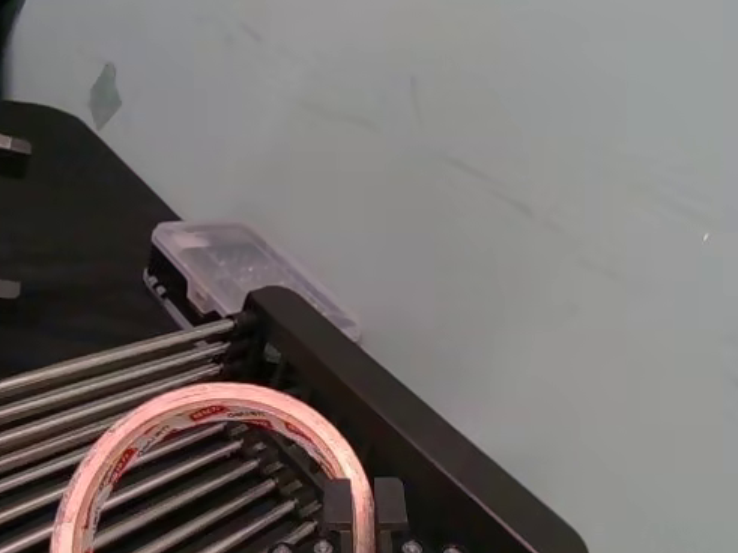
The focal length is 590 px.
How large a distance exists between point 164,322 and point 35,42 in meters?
0.583

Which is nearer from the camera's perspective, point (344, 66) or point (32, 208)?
point (344, 66)

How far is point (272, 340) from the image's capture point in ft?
1.077

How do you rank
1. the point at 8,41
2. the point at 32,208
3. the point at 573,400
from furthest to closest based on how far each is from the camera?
the point at 8,41 → the point at 32,208 → the point at 573,400

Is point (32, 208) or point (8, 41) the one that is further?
point (8, 41)

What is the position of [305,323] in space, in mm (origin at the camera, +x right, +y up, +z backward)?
(-36, -27, -330)

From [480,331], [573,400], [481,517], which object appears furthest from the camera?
[480,331]

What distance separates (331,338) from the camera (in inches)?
12.79

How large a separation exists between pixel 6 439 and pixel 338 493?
0.562ft

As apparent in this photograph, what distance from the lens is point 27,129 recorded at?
642 mm

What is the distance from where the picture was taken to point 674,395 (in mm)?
302

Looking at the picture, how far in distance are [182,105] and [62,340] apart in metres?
0.283

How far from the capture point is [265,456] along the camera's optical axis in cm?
33.1

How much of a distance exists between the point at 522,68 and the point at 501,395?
0.632ft

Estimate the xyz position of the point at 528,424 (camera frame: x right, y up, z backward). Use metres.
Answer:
(0.097, -0.090, -0.359)

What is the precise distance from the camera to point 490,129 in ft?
1.168

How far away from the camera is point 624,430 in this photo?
0.320m

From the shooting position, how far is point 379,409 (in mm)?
287

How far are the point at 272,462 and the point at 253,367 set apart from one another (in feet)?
0.188

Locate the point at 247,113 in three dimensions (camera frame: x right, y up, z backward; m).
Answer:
(-0.104, 0.138, -0.506)

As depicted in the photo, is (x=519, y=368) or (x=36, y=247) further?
(x=36, y=247)

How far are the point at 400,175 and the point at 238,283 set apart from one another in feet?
0.444

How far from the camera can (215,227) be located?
0.479 m
